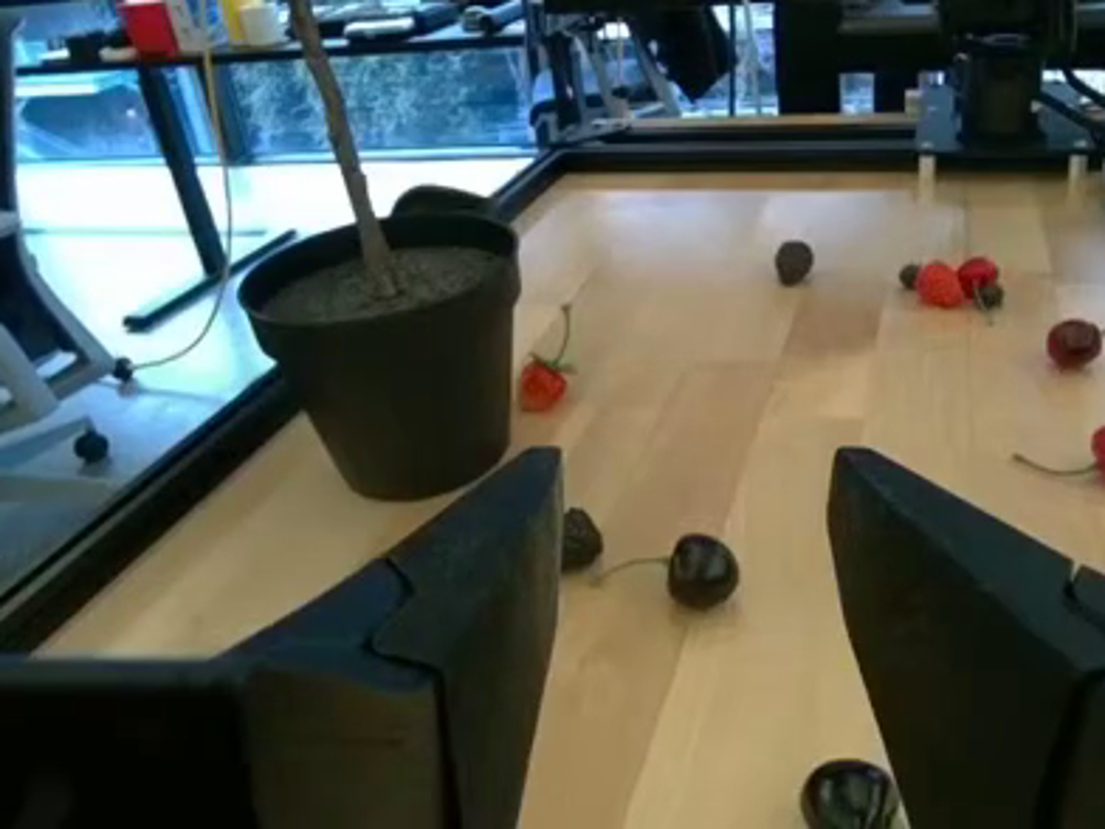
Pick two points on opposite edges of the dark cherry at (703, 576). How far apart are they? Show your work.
Physical span ≈ 2.4 cm
Edge pixels: (703, 537), (703, 607)
Apparent span = 607 − 537 = 70 px
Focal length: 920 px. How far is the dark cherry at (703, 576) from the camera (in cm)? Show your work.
Distance = focal length × physical span / apparent span = 920 × 2.4 / 70 = 31.5 cm
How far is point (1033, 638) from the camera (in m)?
0.06
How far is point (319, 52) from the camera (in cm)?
35.3
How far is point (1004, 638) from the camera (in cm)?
6.6
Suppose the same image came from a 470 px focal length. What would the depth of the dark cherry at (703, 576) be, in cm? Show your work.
Distance = focal length × physical span / apparent span = 470 × 2.4 / 70 = 16.1 cm
